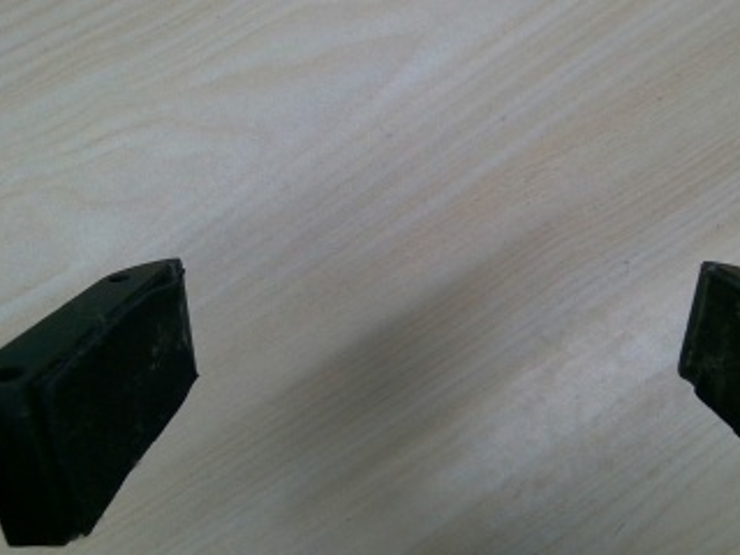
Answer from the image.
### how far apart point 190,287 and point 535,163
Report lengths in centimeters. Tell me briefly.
Straight-line distance, point 190,287 to point 535,163: 11.5 centimeters.

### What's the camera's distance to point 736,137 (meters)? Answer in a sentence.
The depth of point 736,137 is 0.161 meters.

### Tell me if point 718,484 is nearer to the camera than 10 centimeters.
No

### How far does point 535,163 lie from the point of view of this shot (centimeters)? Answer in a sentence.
The camera sees point 535,163 at a depth of 16.0 centimeters.

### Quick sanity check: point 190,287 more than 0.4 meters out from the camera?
No

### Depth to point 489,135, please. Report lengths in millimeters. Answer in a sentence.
The range from the camera to point 489,135 is 161 millimeters.

